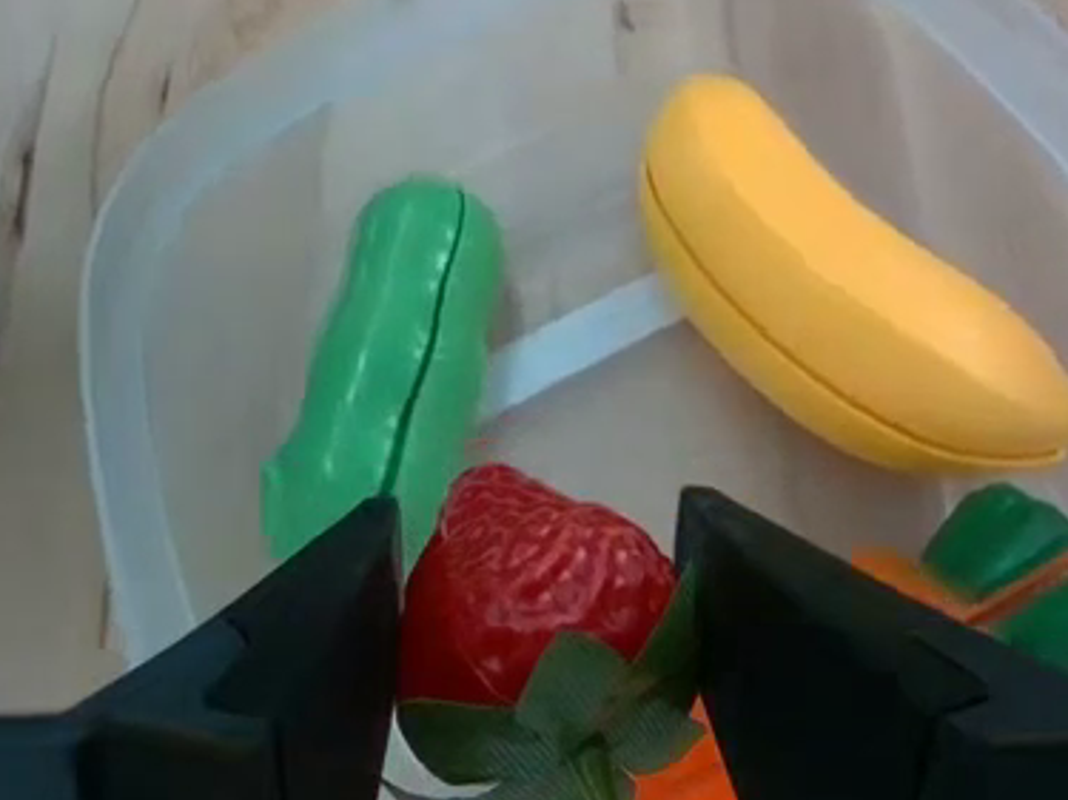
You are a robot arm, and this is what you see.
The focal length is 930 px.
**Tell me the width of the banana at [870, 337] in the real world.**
About 1.3in.

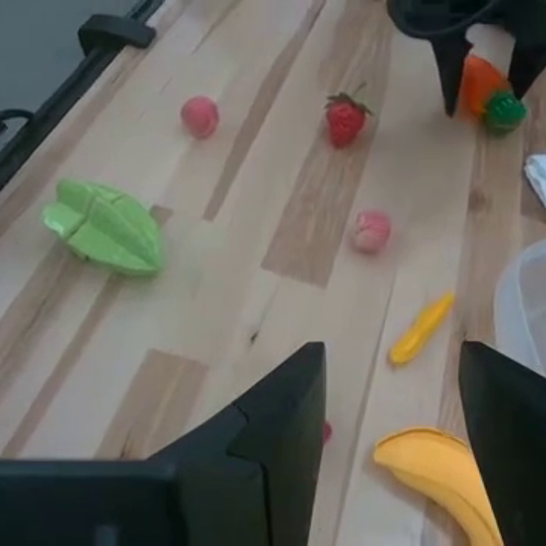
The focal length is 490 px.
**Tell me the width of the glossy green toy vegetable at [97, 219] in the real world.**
About 1.8in.

